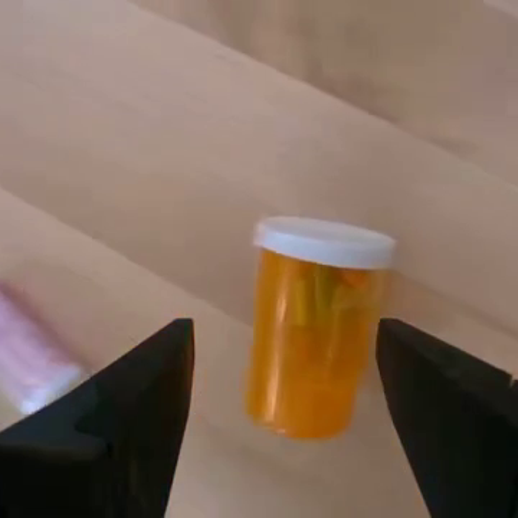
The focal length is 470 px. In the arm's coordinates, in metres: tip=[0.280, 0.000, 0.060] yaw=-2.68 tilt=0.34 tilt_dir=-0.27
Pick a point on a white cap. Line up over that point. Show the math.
White cap: pixel (325, 242)
Spot straight below the gripper: (319, 307)
Error right in the picture ≈ 0.002 m
Error up in the picture ≈ 0.019 m
Picture right, in the arm's axes = (cos(yaw), sin(yaw)) = (cos(-2.68), sin(-2.68)) = (-0.895, -0.445)
Picture up, in the arm's axes = (-sin(yaw), cos(yaw)) = (0.445, -0.895)
Move = error right × picture right + error up × picture up = 0.002 × (-0.895, -0.445) + 0.019 × (0.445, -0.895) = (0.007, -0.018) m
Goal = tip + move = (0.280, 0.000) + (0.007, -0.018) = (0.287, -0.018) m
Distance to move = √(0.007² + (-0.018)²) = 0.019 m
Lined up before the move (within 0.02 m)? 0.019 < 0.02, so yes
